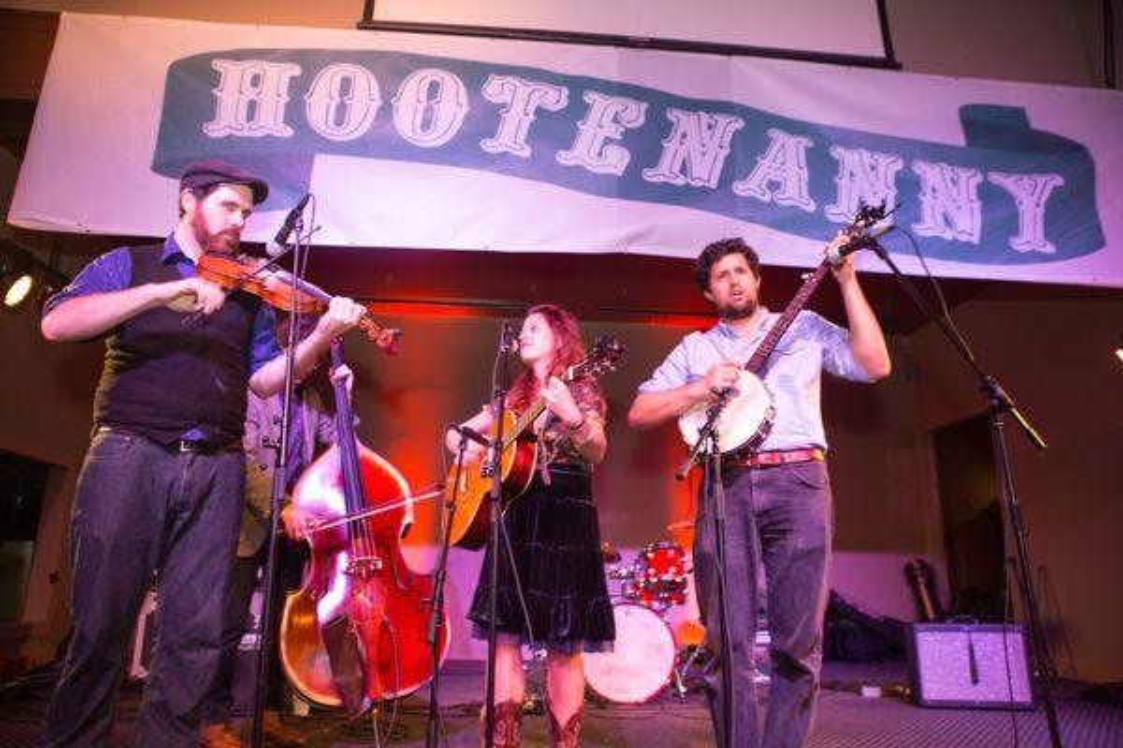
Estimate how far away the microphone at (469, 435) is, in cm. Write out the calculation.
Edges: (448, 429), (490, 440)
Physical span parallel to the image plane ≈ 17.0 cm
Apparent span = √((490 − 448)² + (440 − 429)²) = 43 px
Focal length ≈ 730 px
Distance from the camera = focal length × physical span ÷ apparent span = 730 × 17.0 ÷ 43 = 288.6 cm
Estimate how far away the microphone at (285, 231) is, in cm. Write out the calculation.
Edges: (311, 195), (267, 259)
Physical span parallel to the image plane ≈ 25.5 cm
Apparent span = √((311 − 267)² + (259 − 195)²) = 78 px
Distance from the camera = focal length × physical span ÷ apparent span = 730 × 25.5 ÷ 78 = 238.7 cm
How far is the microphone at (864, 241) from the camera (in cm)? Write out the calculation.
Edges: (826, 261), (893, 224)
Physical span parallel to the image plane ≈ 28.1 cm
Apparent span = √((893 − 826)² + (261 − 224)²) = 77 px
Distance from the camera = focal length × physical span ÷ apparent span = 730 × 28.1 ÷ 77 = 266.4 cm
